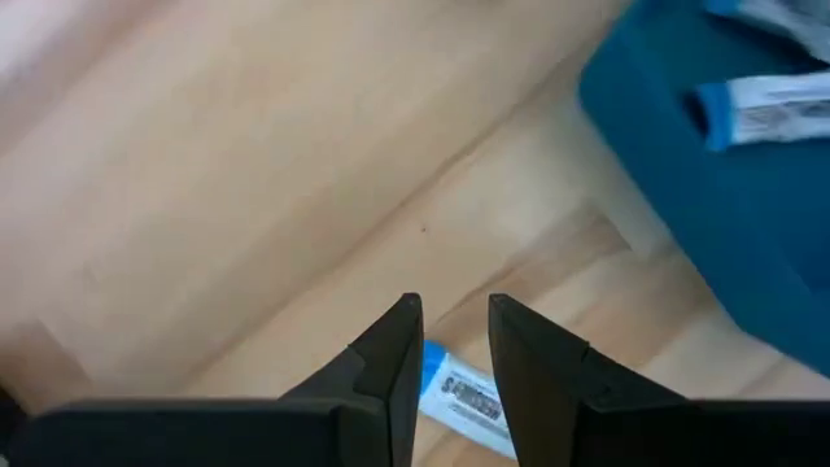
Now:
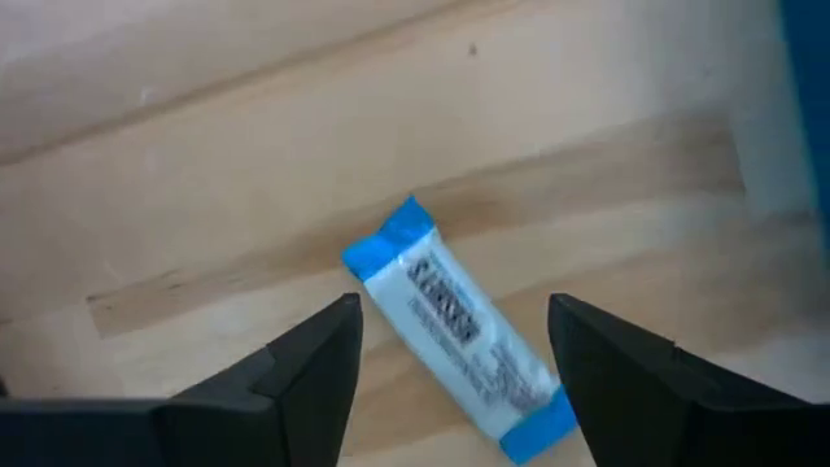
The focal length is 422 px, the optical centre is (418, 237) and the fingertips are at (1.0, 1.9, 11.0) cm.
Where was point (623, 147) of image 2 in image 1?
[542, 249]
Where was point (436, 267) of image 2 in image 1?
[458, 378]
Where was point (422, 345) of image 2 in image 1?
[469, 430]
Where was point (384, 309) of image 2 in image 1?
[435, 417]
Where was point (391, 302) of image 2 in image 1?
[438, 411]
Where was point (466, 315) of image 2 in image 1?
[489, 399]
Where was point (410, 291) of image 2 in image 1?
[448, 399]
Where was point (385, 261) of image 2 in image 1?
[426, 386]
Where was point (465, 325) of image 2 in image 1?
[491, 405]
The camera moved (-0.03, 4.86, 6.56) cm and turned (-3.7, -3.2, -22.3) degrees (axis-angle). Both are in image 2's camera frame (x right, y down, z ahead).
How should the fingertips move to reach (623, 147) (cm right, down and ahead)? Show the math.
Same point in image 1: (542, 249)
Lens distortion: small
With the camera's turn undone = (542, 249) rotated by (3.7, 3.2, 22.3) degrees = (558, 274)
Parallax in y = 274 - 147 = 127 px
Pixels from centre = 274 - 237 = 37 px
Depth = (focal length * move down - pixels from centre * move ahead) / parallax = (422 * 4.86 - 37 * 6.56) / 127 = (2050.92 - 242.72) / 127 = 1808.2 / 127 = 14.2 cm
Right of the camera = (x - centre x) * depth / focal length = (623 - 418) * 14.2 / 422 = 6.9 cm
Down from the camera = (y - centre y) * depth / focal length = (147 - 237) * 14.2 / 422 = -3.0 cm
From the fingertips = (right, down, depth) - fingertips = (6.9, -3.0, 14.2) - (1.0, 1.9, 11.0) = (5.9, -4.9, 3.2) cm
Between the fingers? no
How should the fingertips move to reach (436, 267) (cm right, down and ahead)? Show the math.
Same point in image 1: (458, 378)
Lens distortion: small
With the camera's turn undone = (458, 378) rotated by (3.7, 3.2, 22.3) degrees = (430, 358)
Parallax in y = 358 - 267 = 91 px
Pixels from centre = 358 - 237 = 121 px
Depth = (focal length * move down - pixels from centre * move ahead) / parallax = (422 * 4.86 - 121 * 6.56) / 91 = (2050.92 - 793.76) / 91 = 1257.16 / 91 = 13.8 cm
Right of the camera = (x - centre x) * depth / focal length = (436 - 418) * 13.8 / 422 = 0.6 cm
Down from the camera = (y - centre y) * depth / focal length = (267 - 237) * 13.8 / 422 = 1.0 cm
From the fingertips = (right, down, depth) - fingertips = (0.6, 1.0, 13.8) - (1.0, 1.9, 11.0) = (-0.4, -0.9, 2.8) cm
Between the fingers? no
